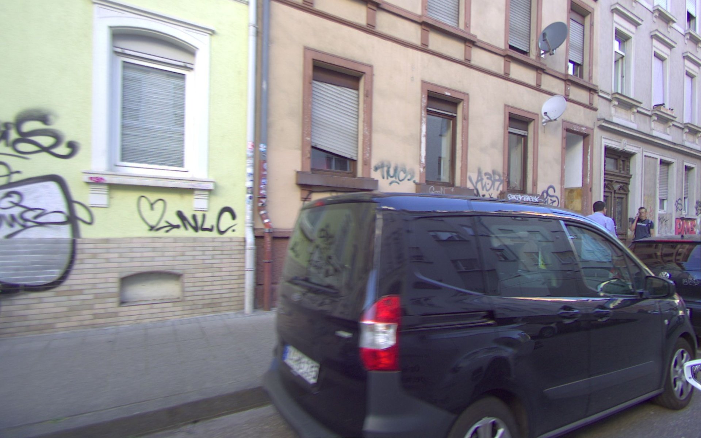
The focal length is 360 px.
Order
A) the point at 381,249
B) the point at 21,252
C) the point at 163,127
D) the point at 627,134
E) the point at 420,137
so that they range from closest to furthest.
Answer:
the point at 381,249, the point at 21,252, the point at 163,127, the point at 420,137, the point at 627,134

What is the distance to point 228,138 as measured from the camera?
5.25 meters

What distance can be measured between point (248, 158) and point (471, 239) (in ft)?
13.2

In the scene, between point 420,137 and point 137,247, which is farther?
point 420,137

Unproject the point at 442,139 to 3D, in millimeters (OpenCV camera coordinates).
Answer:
(2056, -1808, 8271)

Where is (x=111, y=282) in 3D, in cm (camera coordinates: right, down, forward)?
(-298, 72, 443)

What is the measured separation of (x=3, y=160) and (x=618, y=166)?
15.0 m

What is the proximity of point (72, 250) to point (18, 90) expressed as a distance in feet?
5.96

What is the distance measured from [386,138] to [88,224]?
4731 millimetres

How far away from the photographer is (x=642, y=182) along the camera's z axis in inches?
485

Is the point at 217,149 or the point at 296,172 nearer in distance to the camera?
the point at 217,149

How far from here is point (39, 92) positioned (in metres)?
4.14

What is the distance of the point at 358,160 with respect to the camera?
6.44 meters

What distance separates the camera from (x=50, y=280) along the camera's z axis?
4.13 metres

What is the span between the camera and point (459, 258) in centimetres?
203

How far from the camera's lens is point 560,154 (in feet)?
31.7

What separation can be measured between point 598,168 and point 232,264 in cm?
1081

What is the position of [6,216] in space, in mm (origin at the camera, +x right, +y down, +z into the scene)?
(-3884, -48, 4020)

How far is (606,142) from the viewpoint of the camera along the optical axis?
35.8 feet

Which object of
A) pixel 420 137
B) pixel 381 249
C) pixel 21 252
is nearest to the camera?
pixel 381 249

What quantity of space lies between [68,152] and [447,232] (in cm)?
458

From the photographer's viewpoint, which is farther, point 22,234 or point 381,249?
point 22,234

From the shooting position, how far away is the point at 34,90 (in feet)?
13.5
